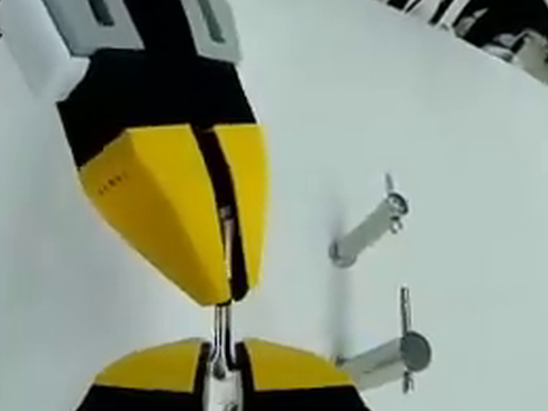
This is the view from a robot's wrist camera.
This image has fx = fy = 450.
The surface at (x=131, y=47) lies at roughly 4.0 in from the camera.
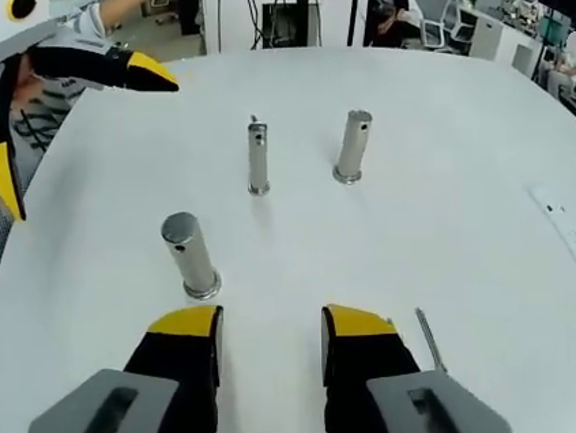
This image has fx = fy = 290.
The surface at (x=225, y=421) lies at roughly 5.2 in from the camera.
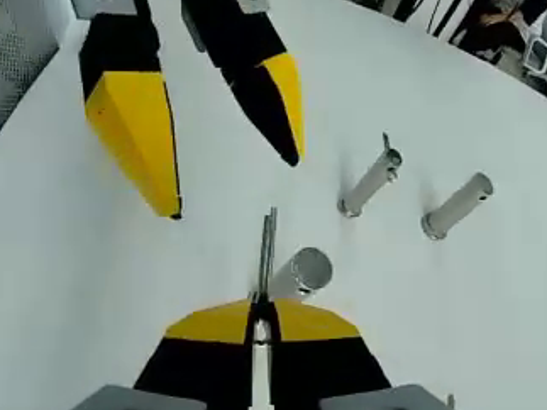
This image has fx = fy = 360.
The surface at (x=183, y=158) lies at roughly 9.3 in from the camera.
